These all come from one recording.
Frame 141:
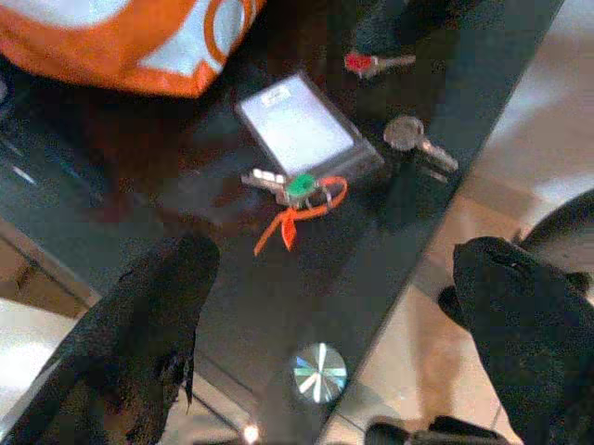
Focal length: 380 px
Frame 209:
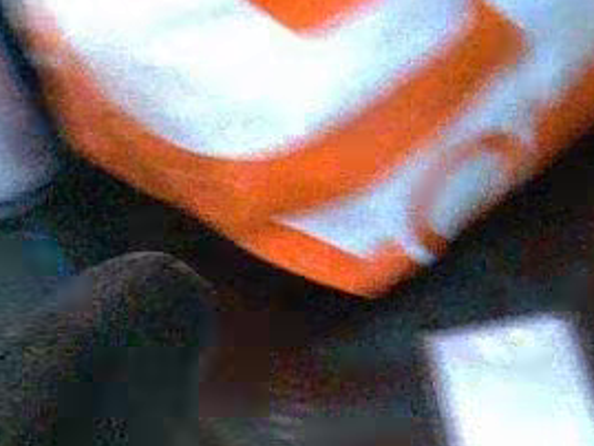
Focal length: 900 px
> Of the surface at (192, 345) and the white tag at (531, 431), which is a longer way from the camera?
the white tag at (531, 431)
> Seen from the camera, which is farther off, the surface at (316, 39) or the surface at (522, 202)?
the surface at (522, 202)
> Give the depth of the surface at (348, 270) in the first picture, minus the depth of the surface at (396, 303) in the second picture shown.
-13.7 centimeters
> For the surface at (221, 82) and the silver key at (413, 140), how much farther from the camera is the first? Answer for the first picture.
4.2 centimeters
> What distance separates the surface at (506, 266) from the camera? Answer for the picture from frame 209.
36.2 centimeters
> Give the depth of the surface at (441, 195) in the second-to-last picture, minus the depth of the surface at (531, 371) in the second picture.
-9.1 centimeters
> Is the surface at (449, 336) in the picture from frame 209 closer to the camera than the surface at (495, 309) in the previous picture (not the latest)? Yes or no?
no
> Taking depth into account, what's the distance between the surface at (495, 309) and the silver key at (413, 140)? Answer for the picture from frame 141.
18.3 centimeters
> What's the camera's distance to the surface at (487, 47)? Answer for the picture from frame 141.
26.7 centimeters
